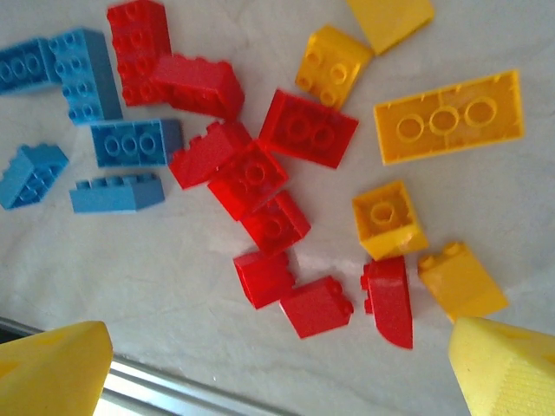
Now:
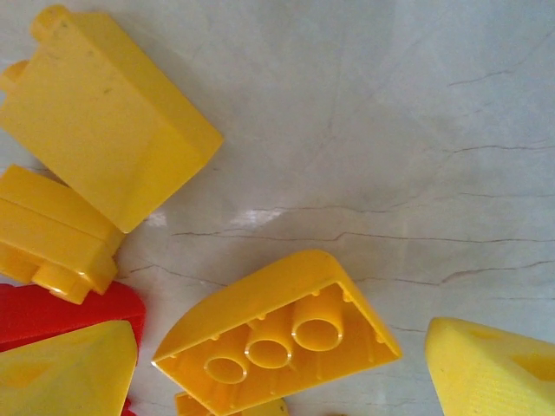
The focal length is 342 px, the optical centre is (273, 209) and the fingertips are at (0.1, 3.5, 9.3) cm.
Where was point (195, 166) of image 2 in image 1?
[423, 17]
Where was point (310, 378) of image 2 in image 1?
[455, 146]
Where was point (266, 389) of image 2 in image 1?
[427, 148]
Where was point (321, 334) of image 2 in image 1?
[481, 114]
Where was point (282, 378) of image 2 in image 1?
[439, 143]
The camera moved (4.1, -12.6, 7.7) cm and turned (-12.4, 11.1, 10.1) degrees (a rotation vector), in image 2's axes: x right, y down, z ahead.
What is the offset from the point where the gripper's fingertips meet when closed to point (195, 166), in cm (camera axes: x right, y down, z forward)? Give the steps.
Match in image 1: (423, 17)
Lens distortion: small
Without the rotation = (423, 17) rotated by (12.4, -11.1, -10.1) degrees = (322, -101)
Disparity in y = -101 - 166 = -267 px
Pixels from centre = -101 - 209 = -310 px
Depth = (focal length * move down - pixels from centre * move ahead) / disparity = (342 * (-12.6) - (-310) * 7.7) / (-267) = (-4309.2 - (-2387)) / (-267) = -1922.2 / (-267) = 7.2 cm
Right of the camera = (x - centre x) * depth / focal length = (195 - 273) * 7.2 / 342 = -1.6 cm
Down from the camera = (y - centre y) * depth / focal length = (166 - 209) * 7.2 / 342 = -0.9 cm
Offset = (right, down, depth) - fingertips = (-1.6, -0.9, 7.2) - (0.1, 3.5, 9.3) = (-1.7, -4.4, -2.1) cm
If I closed now, would that point be between the fingertips? no
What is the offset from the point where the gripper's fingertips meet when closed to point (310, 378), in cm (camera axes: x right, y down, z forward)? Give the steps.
Match in image 1: (455, 146)
Lens distortion: small
Without the rotation = (455, 146) rotated by (12.4, -11.1, -10.1) degrees = (367, 48)
Disparity in y = 48 - 378 = -330 px
Pixels from centre = 48 - 209 = -161 px
Depth = (focal length * move down - pixels from centre * move ahead) / disparity = (342 * (-12.6) - (-161) * 7.7) / (-330) = (-4309.2 - (-1239.7)) / (-330) = -3069.5 / (-330) = 9.3 cm
Right of the camera = (x - centre x) * depth / focal length = (310 - 273) * 9.3 / 342 = 1.0 cm
Down from the camera = (y - centre y) * depth / focal length = (378 - 209) * 9.3 / 342 = 4.6 cm
Offset = (right, down, depth) - fingertips = (1.0, 4.6, 9.3) - (0.1, 3.5, 9.3) = (0.9, 1.1, 0.0) cm
If I closed now, would that point be between the fingertips? maybe
